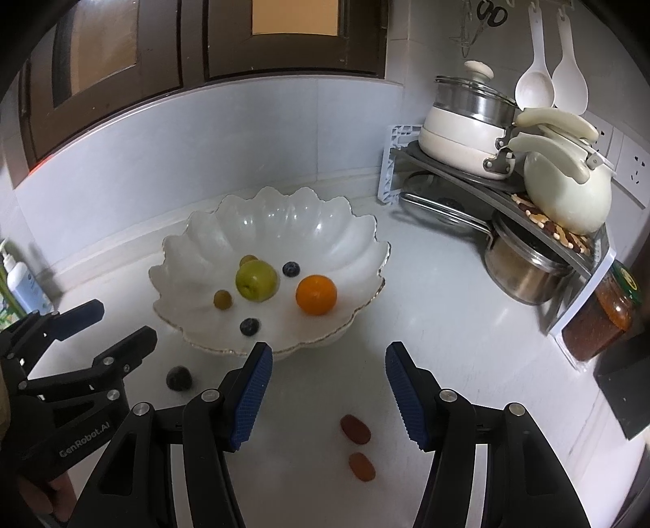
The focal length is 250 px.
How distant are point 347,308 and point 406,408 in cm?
18.2

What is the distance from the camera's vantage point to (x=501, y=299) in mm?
314

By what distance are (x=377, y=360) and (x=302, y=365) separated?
0.261 ft

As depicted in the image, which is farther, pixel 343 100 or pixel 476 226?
pixel 343 100

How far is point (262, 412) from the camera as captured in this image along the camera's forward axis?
208 mm

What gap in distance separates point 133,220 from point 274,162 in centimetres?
27.2

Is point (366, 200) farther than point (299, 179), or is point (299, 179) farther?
point (366, 200)

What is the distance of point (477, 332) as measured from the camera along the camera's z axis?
10.80 inches

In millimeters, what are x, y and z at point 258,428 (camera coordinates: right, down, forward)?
(-65, 139, 196)

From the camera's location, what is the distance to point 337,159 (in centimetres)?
43.8

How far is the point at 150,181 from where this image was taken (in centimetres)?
30.4

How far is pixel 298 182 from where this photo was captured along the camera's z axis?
0.436m

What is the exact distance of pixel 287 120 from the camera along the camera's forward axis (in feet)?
1.138

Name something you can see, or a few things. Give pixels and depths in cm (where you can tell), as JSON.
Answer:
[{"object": "white scalloped bowl", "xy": [191, 260], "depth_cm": 30.7}, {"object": "metal rack", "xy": [508, 195], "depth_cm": 28.3}, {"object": "green apple", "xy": [257, 280], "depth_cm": 26.6}, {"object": "jar", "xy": [601, 317]}]

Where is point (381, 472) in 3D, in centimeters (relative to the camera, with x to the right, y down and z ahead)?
(4.6, 17.1, 16.7)

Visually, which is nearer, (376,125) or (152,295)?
(152,295)

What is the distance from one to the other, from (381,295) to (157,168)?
1.277ft

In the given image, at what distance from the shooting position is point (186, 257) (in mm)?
302
